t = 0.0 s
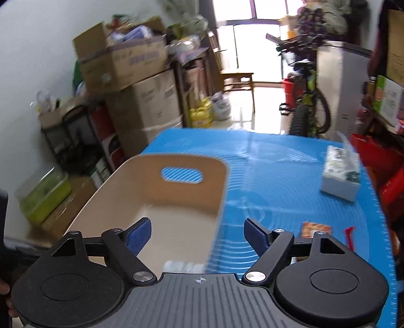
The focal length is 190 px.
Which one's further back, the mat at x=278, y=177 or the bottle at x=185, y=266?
mat
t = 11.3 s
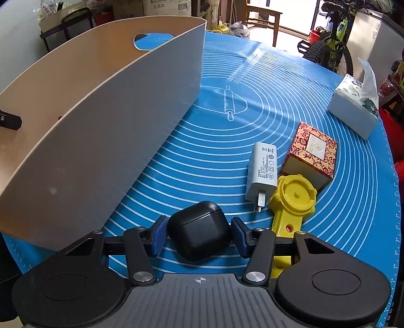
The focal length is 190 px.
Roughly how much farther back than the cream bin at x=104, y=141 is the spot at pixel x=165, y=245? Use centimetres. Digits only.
3.7
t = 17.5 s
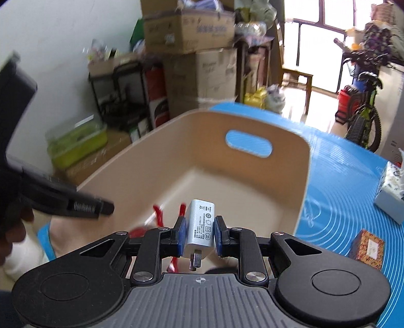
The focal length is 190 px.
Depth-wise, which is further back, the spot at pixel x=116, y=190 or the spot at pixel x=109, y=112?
spot at pixel x=109, y=112
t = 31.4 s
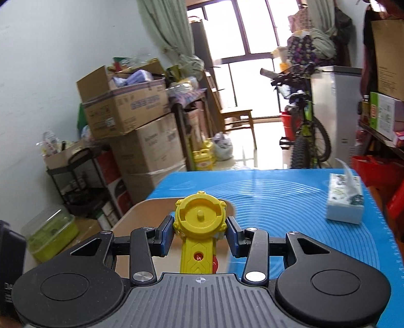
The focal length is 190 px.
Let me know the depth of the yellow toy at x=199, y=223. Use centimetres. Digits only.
11.9
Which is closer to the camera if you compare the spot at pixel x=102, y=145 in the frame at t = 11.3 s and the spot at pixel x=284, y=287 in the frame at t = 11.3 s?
spot at pixel x=284, y=287 in the frame at t = 11.3 s
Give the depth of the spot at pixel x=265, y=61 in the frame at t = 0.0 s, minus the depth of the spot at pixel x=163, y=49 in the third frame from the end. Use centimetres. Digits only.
246.4
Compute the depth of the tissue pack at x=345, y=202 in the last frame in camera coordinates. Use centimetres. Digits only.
30.9
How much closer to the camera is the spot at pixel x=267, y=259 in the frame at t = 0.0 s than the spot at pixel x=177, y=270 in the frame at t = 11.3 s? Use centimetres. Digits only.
7.3
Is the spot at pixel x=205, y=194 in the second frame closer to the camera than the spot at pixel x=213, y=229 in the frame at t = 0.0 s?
Yes.
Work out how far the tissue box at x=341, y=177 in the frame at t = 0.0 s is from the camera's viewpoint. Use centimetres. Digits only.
31.6
